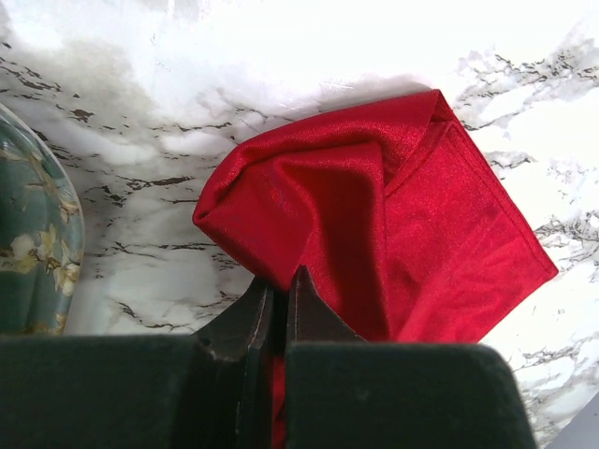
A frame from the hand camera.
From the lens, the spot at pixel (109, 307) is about 14.4 cm away.
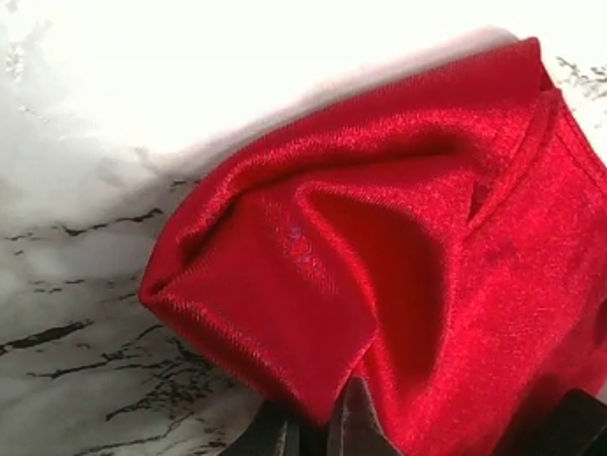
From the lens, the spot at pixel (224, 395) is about 14.9 cm away.
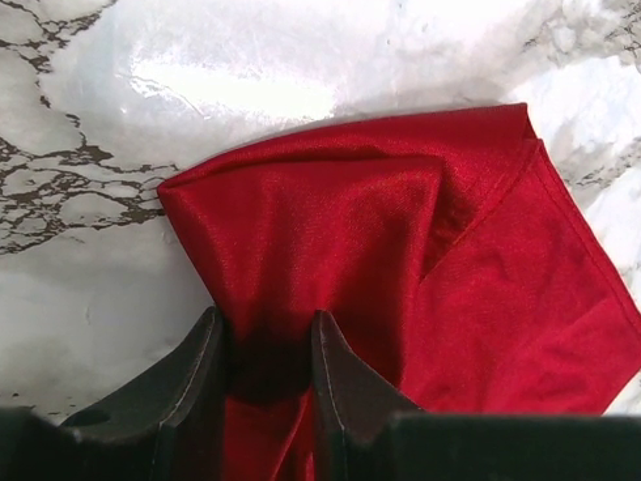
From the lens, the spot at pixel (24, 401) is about 13.0 cm away.
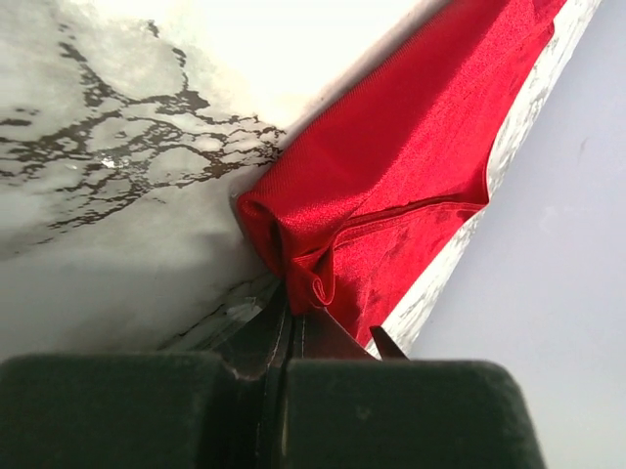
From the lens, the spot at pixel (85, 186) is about 6.7 cm away.
